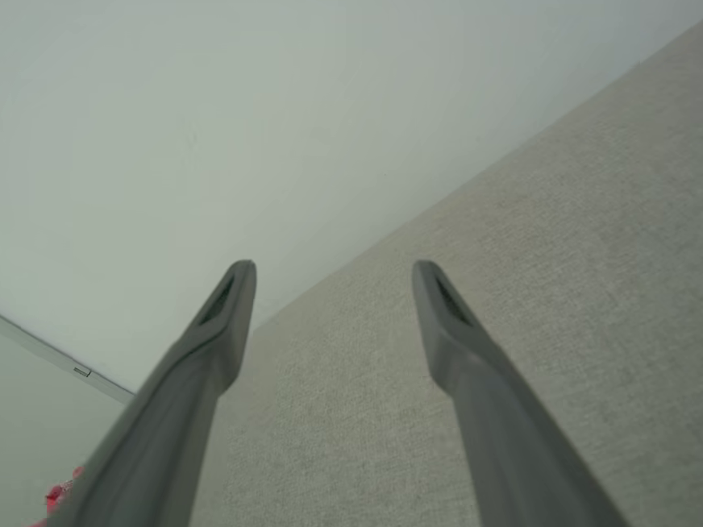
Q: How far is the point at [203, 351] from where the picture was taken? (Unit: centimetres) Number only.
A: 7.8
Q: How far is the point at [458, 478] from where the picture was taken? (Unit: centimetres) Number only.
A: 20.7
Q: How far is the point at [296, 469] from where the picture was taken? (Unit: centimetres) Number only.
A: 29.2
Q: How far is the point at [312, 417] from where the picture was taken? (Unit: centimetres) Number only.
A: 31.8
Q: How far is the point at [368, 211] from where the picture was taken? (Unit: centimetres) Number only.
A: 62.8
